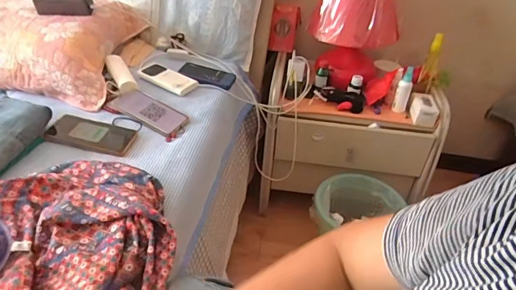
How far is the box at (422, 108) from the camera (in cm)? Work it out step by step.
Edge pixels: (425, 93), (425, 126)
Actual span across the view: about 9.4 cm
Apparent span = 126 - 93 = 33 px
Focal length: about 380 px
Distance = focal length * actual span / apparent span = 380 * 9.4 / 33 = 108.2 cm
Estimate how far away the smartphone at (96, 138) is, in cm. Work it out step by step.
Edge pixels: (50, 126), (132, 144)
Actual span across the view: about 17.1 cm
Apparent span = sqrt((132 - 50)^2 + (144 - 126)^2) = 84 px
Distance = focal length * actual span / apparent span = 380 * 17.1 / 84 = 77.4 cm
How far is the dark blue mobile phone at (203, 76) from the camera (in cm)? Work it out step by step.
Edge pixels: (179, 69), (234, 83)
Actual span across the view: about 14.8 cm
Apparent span = sqrt((234 - 179)^2 + (83 - 69)^2) = 57 px
Distance = focal length * actual span / apparent span = 380 * 14.8 / 57 = 98.7 cm
